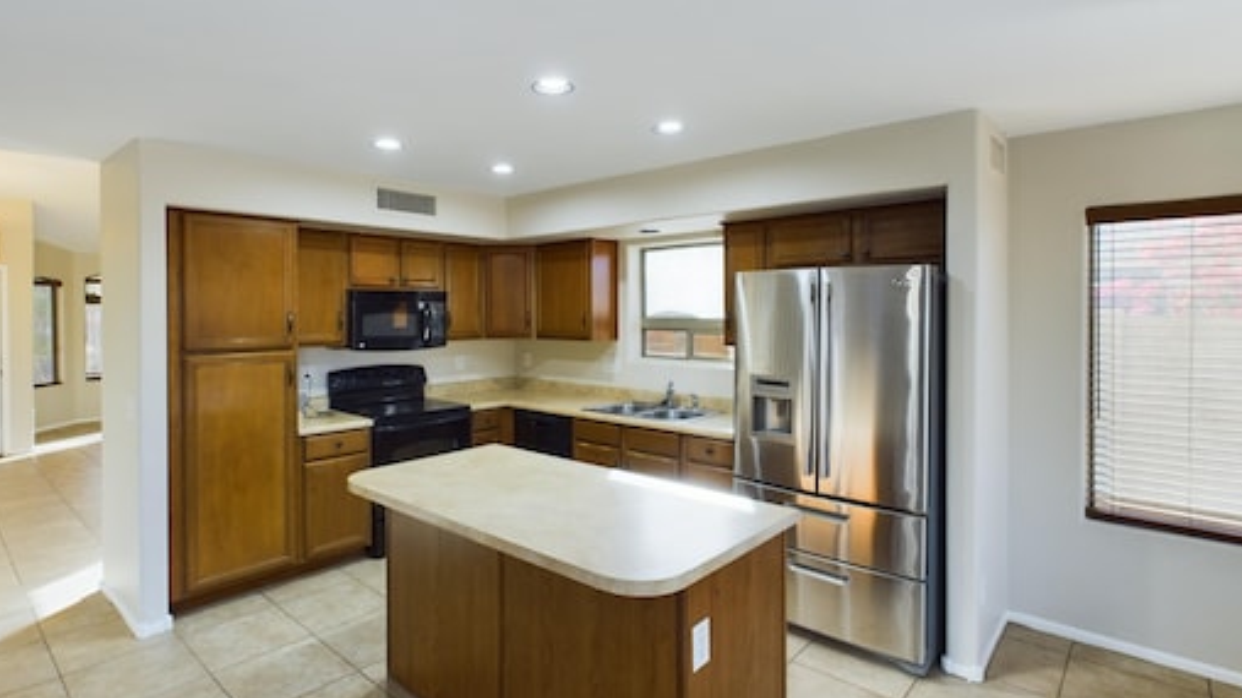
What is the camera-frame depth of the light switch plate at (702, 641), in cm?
184.9
